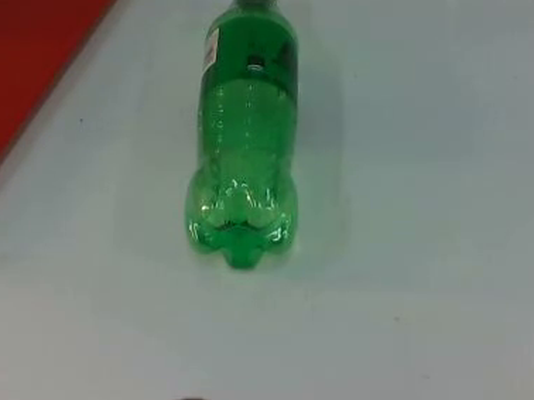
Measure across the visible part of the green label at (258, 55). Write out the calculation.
Actual size ≈ 5.5 cm
Edges: (207, 50), (297, 60)
Size in the image = √((297 − 207)² + (60 − 50)²) = 91 px
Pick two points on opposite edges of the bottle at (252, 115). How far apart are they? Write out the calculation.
Actual size ≈ 5.6 cm
Edges: (198, 115), (295, 116)
Size in the image = √((295 − 198)² + (116 − 115)²) = 97 px
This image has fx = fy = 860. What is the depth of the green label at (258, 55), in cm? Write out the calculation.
Distance = focal length × actual size ÷ size in the image = 860 × 5.5 ÷ 91 = 52.0 cm
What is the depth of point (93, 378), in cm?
44.0
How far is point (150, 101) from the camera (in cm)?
57.5
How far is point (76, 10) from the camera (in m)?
0.63
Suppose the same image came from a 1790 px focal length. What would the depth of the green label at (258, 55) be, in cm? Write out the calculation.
Distance = focal length × actual size ÷ size in the image = 1790 × 5.5 ÷ 91 = 108.2 cm
